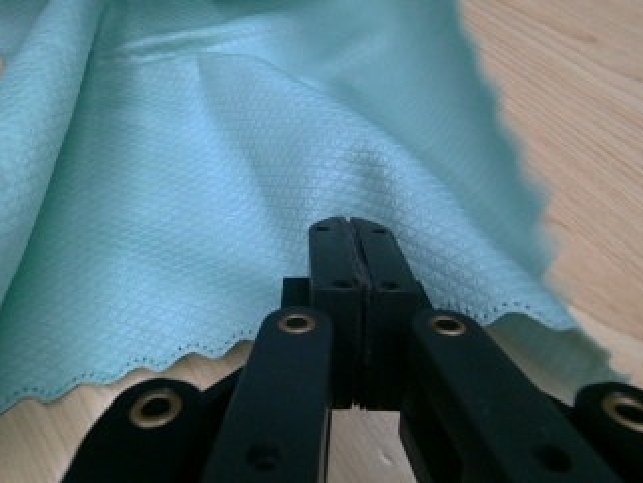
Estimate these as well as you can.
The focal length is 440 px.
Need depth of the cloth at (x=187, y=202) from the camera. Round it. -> Roughly 12 cm from the viewpoint.
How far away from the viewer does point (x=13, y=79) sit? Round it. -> Around 13 cm.
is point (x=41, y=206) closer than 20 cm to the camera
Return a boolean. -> true
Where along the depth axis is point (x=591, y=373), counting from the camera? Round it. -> It's about 10 cm away.
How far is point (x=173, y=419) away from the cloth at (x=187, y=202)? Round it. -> ~8 cm
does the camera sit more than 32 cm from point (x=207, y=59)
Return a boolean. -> false
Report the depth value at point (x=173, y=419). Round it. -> Looks like 6 cm.
